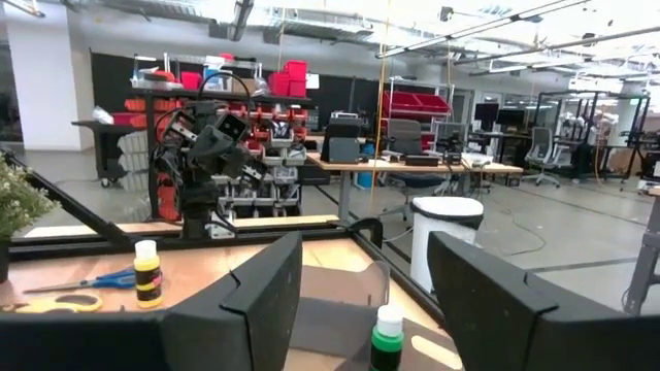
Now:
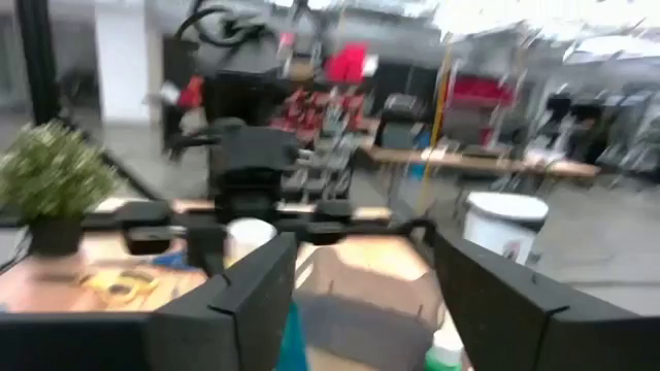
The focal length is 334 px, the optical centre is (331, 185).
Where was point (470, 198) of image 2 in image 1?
[416, 202]
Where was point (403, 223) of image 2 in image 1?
[351, 225]
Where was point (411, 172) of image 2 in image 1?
[360, 181]
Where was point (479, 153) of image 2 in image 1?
[420, 159]
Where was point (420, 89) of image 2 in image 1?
[362, 102]
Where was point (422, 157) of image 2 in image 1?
[368, 165]
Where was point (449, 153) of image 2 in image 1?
[393, 160]
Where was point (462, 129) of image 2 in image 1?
[403, 137]
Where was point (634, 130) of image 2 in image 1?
[552, 130]
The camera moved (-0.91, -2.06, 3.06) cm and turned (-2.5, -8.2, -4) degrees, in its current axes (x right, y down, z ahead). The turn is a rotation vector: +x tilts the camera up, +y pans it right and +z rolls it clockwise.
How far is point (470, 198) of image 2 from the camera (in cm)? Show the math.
Same point in image 1: (416, 202)
Lens distortion: small
Corrected for the turn = (416, 202) rotated by (2.5, 8.2, 4) degrees = (468, 196)
Parallax in x = 468 - 470 = -2 px, too small to triangulate
Depth ~ 205.6 cm
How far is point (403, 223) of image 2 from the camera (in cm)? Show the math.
Same point in image 1: (351, 225)
Lens distortion: small
Corrected for the turn = (351, 225) rotated by (2.5, 8.2, 4) degrees = (397, 214)
Parallax in y = 214 - 223 = -9 px, too small to triangulate
Depth ~ 80.6 cm
